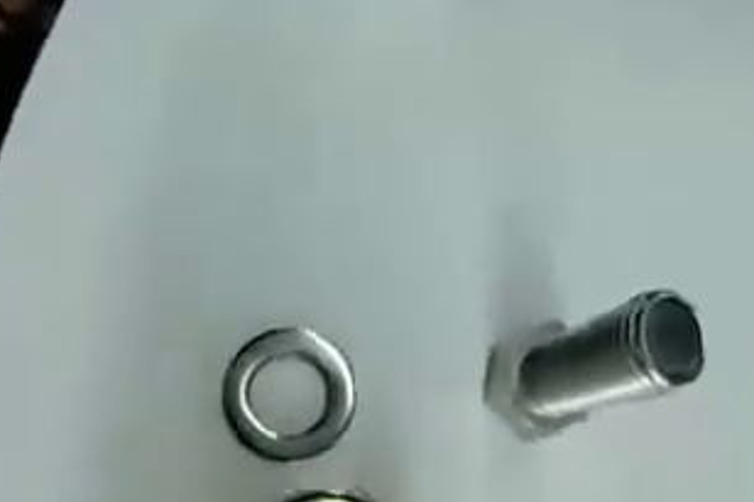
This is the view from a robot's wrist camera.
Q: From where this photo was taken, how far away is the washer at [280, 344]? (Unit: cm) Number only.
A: 14.6
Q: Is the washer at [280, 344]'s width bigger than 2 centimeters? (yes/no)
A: yes
